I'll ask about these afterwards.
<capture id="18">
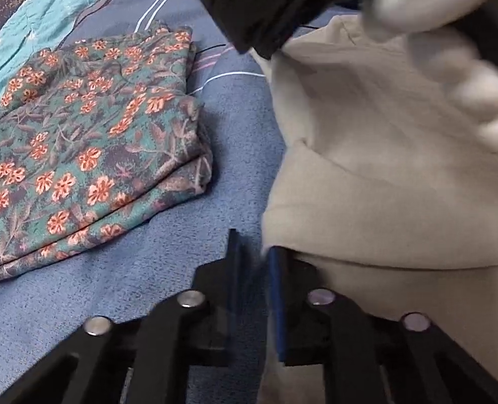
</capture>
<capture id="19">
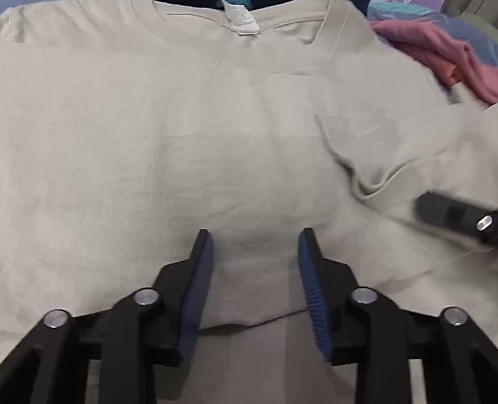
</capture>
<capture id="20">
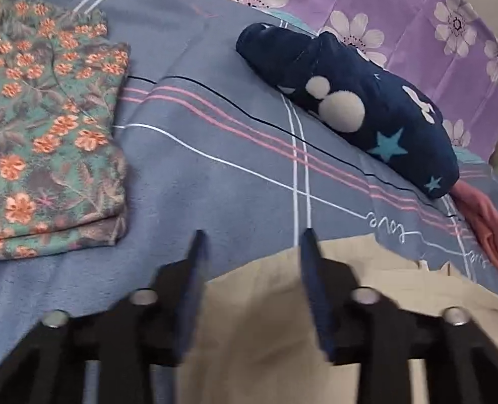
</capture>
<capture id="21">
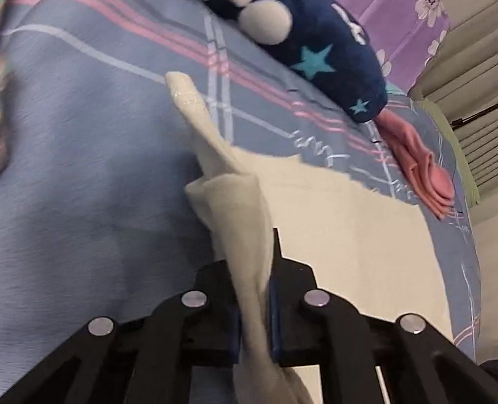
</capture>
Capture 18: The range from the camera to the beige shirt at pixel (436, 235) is 0.11 m.
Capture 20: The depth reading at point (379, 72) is 0.41 m.
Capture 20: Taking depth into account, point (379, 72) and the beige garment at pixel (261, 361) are 0.43 m apart.
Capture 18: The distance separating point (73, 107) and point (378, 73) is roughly 0.25 m.
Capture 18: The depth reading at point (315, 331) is 0.07 m.
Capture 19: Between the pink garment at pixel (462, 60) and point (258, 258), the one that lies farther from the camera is the pink garment at pixel (462, 60).
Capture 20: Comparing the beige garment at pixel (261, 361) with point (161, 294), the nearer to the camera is point (161, 294).
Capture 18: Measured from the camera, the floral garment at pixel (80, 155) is 0.17 m away.
